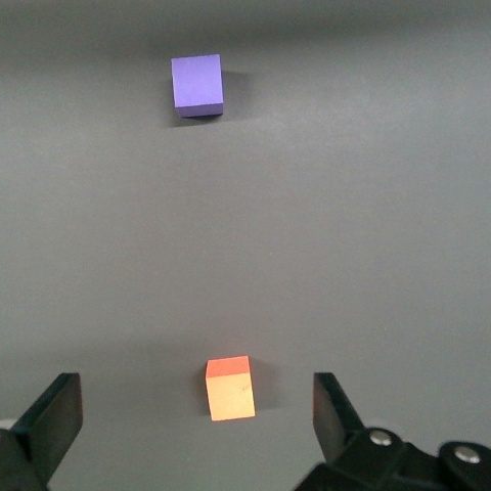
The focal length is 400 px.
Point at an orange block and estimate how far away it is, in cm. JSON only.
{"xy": [231, 387], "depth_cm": 53.7}
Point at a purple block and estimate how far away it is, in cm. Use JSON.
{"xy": [198, 84], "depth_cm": 49.8}
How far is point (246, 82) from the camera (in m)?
0.552
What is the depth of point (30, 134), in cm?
56.6
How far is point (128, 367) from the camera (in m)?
0.598
